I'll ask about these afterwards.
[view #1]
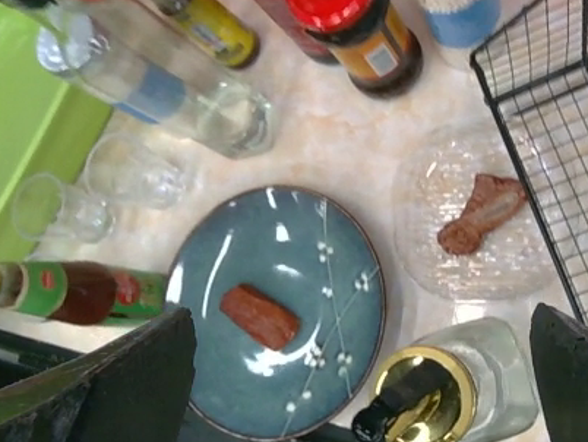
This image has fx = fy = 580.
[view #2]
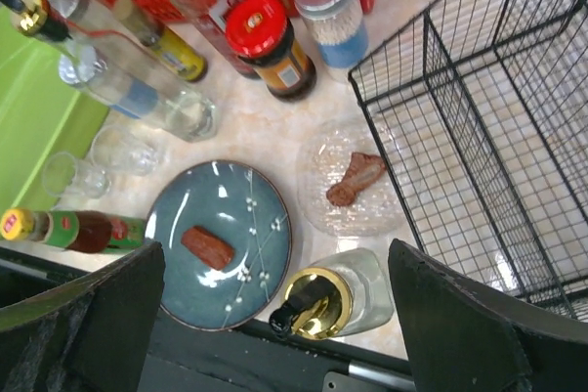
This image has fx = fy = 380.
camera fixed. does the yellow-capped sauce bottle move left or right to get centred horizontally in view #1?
right

